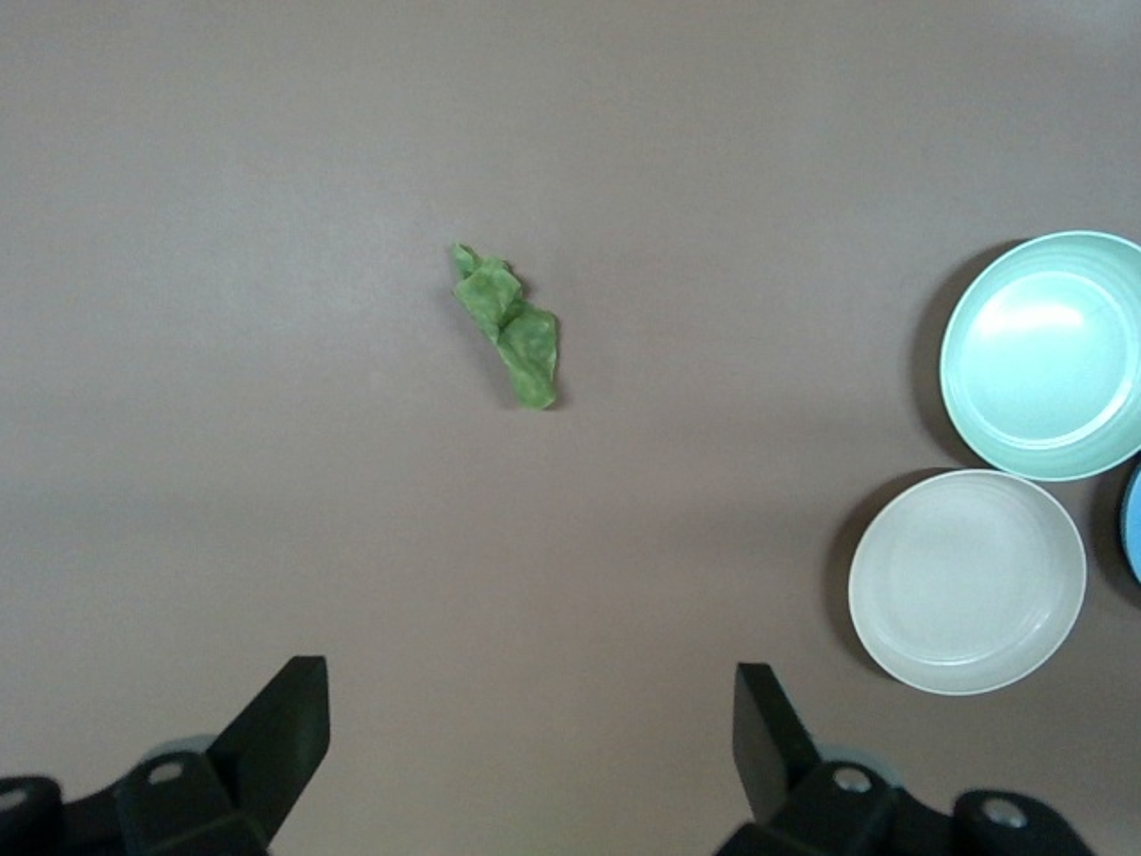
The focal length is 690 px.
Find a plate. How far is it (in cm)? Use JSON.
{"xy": [968, 569], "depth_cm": 59.3}
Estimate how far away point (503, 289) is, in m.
0.539
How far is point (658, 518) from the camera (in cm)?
59.3
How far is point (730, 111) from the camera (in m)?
0.545
